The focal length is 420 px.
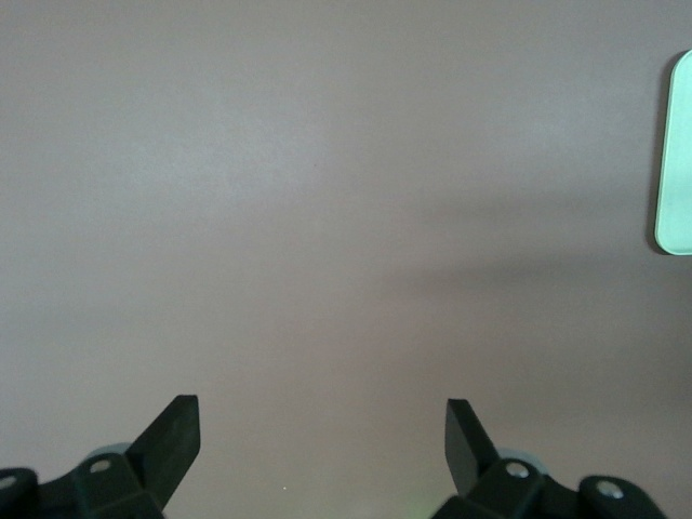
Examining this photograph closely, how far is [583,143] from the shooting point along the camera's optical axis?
555 millimetres

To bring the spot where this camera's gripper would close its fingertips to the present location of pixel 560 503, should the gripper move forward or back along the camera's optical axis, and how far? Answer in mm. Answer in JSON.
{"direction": "back", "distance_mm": 65}

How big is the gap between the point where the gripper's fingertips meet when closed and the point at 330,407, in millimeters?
503

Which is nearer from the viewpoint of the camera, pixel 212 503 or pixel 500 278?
pixel 500 278

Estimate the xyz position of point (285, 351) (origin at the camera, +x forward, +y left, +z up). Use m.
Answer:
(0.627, 0.095, -0.131)

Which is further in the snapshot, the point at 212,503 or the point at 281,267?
the point at 212,503

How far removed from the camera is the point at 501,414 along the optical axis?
24.93 inches

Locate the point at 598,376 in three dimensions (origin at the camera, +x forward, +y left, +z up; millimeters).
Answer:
(617, -370, -167)

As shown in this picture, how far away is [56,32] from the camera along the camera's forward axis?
1.806 ft

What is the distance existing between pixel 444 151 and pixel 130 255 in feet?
1.54

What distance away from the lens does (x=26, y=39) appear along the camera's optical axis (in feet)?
1.81

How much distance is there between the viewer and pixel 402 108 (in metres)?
0.55

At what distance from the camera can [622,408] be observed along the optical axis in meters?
0.62

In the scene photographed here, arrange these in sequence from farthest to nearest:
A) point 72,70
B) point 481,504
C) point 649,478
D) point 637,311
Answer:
point 649,478 > point 637,311 > point 72,70 > point 481,504

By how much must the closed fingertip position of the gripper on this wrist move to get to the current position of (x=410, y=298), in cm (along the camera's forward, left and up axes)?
(44.0, -9.8, 1.2)

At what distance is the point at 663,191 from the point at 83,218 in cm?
80.6

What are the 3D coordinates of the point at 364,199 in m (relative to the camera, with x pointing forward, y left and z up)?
(0.580, -0.021, 0.089)

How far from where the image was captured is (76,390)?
0.65 meters

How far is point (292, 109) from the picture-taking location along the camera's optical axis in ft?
1.84

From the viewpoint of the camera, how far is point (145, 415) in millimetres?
656

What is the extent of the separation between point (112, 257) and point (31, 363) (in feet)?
0.74

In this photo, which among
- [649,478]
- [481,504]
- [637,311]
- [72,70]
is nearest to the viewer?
[481,504]

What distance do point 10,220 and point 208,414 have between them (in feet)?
1.33

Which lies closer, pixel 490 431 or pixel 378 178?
pixel 378 178

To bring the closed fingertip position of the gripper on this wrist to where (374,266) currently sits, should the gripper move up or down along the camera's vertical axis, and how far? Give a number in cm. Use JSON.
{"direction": "up", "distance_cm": 5.9}

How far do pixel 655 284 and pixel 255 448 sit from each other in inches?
25.29

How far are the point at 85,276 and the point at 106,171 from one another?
0.16 meters
